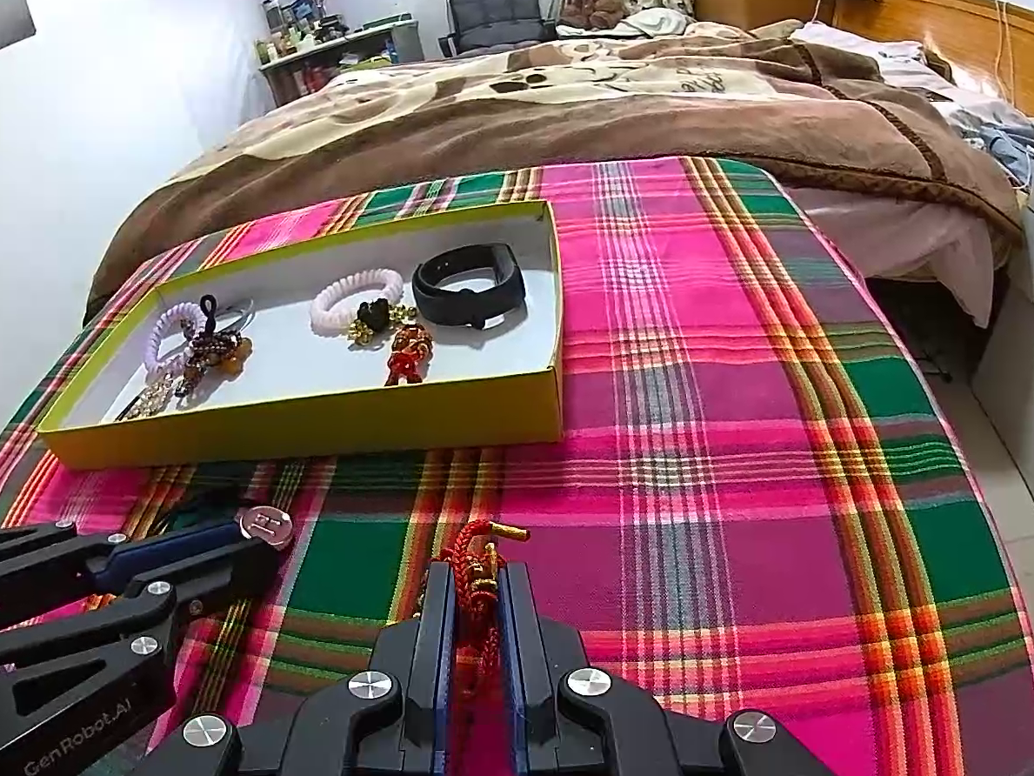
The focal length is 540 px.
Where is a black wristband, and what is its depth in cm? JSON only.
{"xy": [443, 307], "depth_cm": 23.9}
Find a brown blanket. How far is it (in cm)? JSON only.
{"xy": [811, 115], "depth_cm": 58.7}
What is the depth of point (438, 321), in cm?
24.8
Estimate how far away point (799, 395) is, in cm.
18.0
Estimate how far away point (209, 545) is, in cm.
16.6
